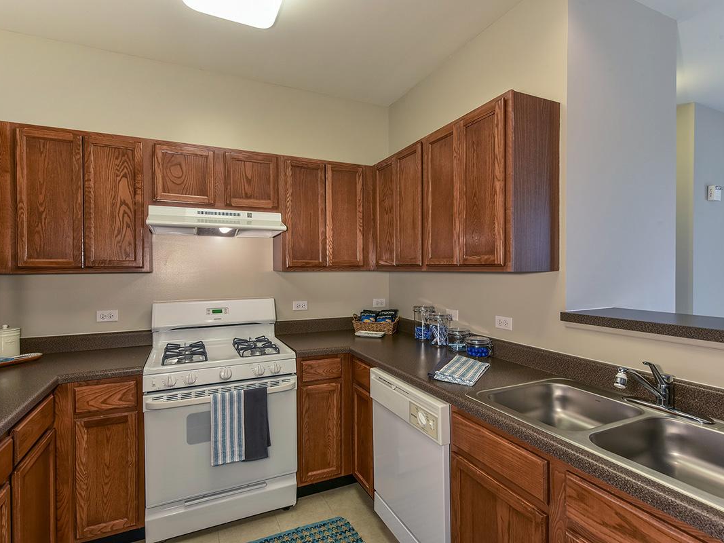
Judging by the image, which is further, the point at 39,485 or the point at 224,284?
the point at 224,284

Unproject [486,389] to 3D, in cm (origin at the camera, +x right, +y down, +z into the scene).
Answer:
(53, 50, 160)

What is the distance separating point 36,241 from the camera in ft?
6.85

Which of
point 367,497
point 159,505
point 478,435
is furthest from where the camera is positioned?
point 367,497

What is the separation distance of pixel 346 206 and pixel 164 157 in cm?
126

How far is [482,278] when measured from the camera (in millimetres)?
2342

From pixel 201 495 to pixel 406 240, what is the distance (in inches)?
75.5

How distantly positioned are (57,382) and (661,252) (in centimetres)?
320

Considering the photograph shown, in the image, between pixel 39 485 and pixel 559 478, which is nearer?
pixel 559 478

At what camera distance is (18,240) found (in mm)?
2053

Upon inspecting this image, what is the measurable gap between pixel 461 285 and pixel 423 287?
434 mm

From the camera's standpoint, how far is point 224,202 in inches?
98.3

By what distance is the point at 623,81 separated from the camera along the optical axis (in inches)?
77.0

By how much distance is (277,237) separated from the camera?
2.81 m

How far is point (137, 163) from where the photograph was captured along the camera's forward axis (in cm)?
229

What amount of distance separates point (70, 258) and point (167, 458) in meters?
1.26

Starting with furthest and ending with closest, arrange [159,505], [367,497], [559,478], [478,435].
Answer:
1. [367,497]
2. [159,505]
3. [478,435]
4. [559,478]

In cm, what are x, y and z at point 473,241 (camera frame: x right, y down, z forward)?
(57, -16, 195)

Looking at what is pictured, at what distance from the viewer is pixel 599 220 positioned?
188 centimetres

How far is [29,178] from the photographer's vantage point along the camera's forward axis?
6.79 ft

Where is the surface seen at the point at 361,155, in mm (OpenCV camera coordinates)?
(-6, -996, 3234)

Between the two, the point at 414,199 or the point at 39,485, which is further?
the point at 414,199

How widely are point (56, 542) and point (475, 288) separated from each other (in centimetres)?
259
